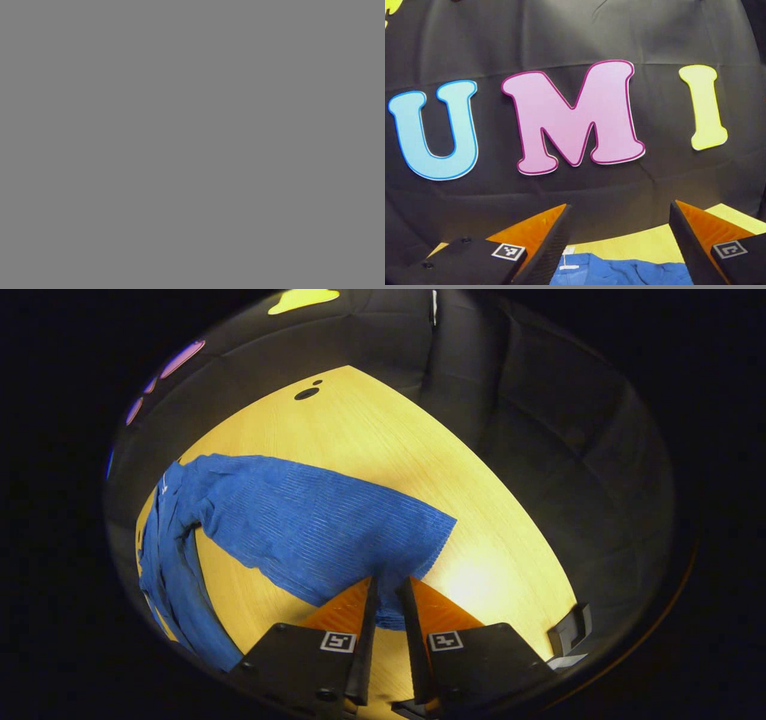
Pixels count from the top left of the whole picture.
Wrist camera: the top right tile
How far away from the viewer does the spot at pixel (500, 251) sit?
Answer: 0.080 meters.
How far away from the viewer does the spot at pixel (506, 40) sit?
Answer: 0.562 meters.
How far away from the viewer does the spot at pixel (443, 187) sit?
Answer: 0.614 meters.
How far away from the viewer does the spot at pixel (586, 20) sit?
Answer: 0.571 meters.
